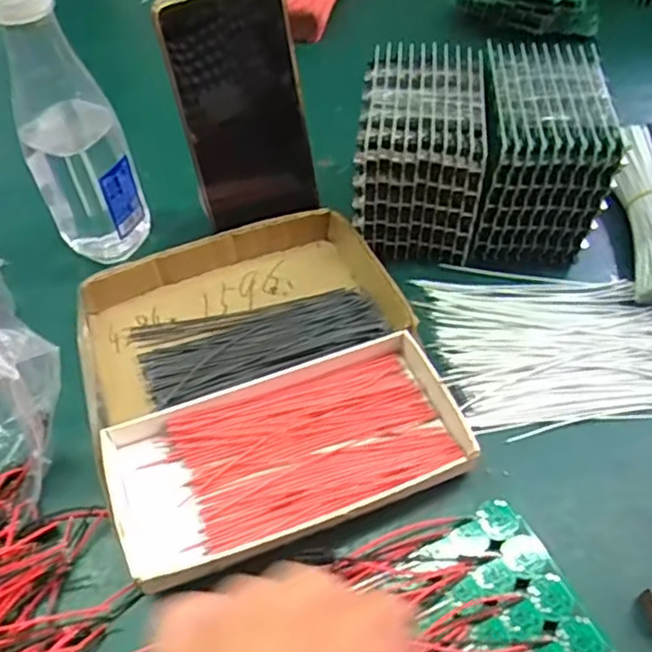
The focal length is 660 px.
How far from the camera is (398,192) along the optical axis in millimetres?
427

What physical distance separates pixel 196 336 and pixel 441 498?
18.0 cm

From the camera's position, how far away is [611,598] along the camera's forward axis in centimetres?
33.3

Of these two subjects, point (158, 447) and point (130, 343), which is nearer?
point (158, 447)

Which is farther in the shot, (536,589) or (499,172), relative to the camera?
(499,172)

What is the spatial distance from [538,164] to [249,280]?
20.1cm

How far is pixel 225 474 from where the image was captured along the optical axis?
367mm

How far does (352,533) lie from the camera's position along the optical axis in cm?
35.5

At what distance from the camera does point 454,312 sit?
44.1 cm

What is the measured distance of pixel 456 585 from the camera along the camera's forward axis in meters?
0.331

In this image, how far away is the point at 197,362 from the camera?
0.404m

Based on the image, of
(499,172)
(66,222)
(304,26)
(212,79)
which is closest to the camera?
(499,172)

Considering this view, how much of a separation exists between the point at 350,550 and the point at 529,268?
0.240 m

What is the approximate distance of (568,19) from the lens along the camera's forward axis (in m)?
0.614

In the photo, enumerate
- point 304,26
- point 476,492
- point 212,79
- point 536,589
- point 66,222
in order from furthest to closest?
point 212,79 → point 304,26 → point 66,222 → point 476,492 → point 536,589

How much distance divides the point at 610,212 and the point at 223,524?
1.144 feet

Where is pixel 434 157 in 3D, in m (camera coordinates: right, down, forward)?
(0.066, -0.103, 0.404)

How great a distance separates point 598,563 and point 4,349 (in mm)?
323

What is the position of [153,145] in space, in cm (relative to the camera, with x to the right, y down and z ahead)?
(-13.2, -13.8, 50.5)

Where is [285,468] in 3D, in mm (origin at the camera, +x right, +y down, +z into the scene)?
(-23, 80, 369)

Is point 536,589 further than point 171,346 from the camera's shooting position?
No

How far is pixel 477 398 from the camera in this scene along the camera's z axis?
1.308 feet

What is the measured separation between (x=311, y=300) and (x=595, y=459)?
0.653 ft
